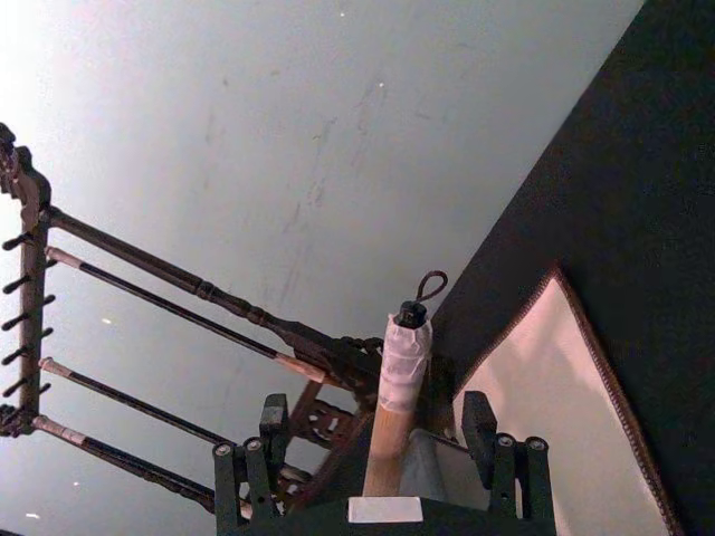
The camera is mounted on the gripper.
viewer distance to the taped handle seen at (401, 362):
0.14 metres
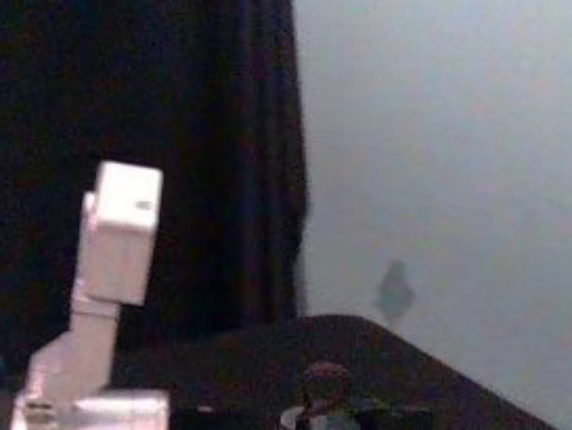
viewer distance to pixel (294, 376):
0.80 metres
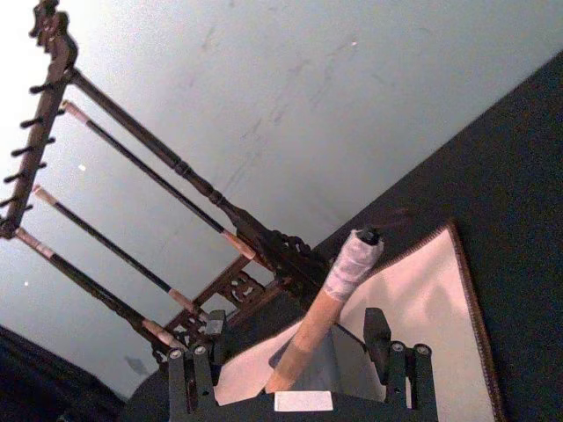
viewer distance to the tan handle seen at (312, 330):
0.17 metres
